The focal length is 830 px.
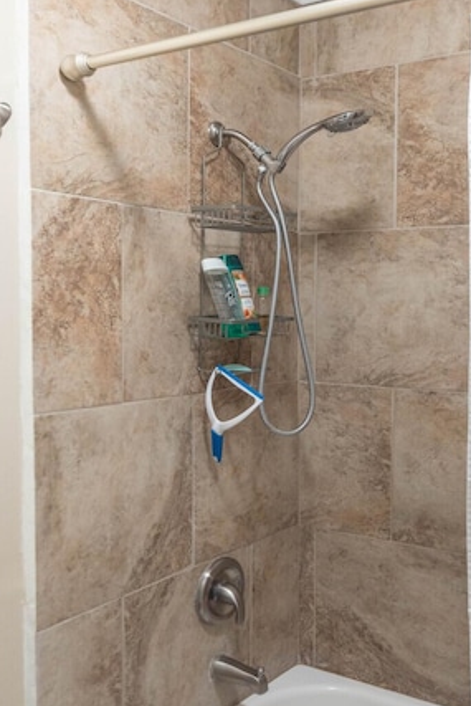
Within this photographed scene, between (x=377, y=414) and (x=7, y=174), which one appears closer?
(x=7, y=174)

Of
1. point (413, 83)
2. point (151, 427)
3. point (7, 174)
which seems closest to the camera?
point (7, 174)

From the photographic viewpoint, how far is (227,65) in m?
2.07

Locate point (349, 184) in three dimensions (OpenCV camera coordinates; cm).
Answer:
(31, -46, 229)

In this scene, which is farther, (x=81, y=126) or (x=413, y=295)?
(x=413, y=295)

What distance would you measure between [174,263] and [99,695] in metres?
0.95

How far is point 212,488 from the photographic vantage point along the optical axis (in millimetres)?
2032

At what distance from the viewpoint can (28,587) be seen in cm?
157

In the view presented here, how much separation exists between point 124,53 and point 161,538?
3.32 feet

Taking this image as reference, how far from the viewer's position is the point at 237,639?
2.14m

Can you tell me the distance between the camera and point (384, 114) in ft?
7.30

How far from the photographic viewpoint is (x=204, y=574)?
2.00 m

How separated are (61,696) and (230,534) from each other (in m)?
0.62

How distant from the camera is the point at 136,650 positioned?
1797 mm

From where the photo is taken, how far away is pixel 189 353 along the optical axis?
1943 millimetres

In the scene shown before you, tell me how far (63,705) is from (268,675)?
2.69 feet

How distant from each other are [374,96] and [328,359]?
0.72 m

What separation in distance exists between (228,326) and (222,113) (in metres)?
0.54

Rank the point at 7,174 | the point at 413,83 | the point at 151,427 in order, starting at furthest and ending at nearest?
the point at 413,83, the point at 151,427, the point at 7,174

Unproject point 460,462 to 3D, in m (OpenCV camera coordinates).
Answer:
(0.59, 0.29, 2.11)

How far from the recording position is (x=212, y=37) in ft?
4.68

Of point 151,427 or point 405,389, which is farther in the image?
point 405,389

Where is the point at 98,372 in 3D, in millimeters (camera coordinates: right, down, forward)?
(-279, 44, 1701)
